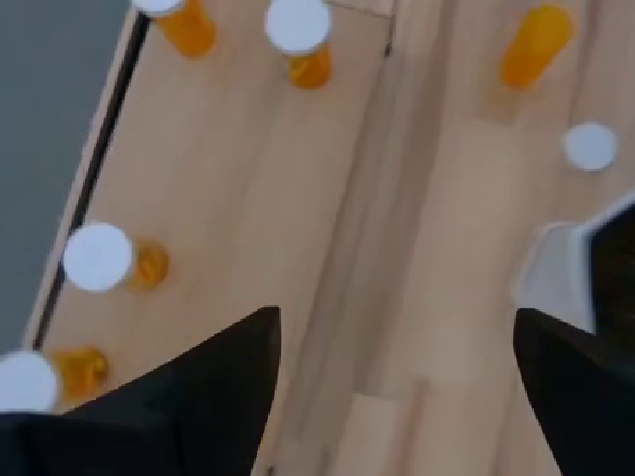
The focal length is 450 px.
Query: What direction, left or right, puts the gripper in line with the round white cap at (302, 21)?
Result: Left
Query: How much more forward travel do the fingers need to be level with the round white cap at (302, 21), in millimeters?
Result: Approx. 239 mm
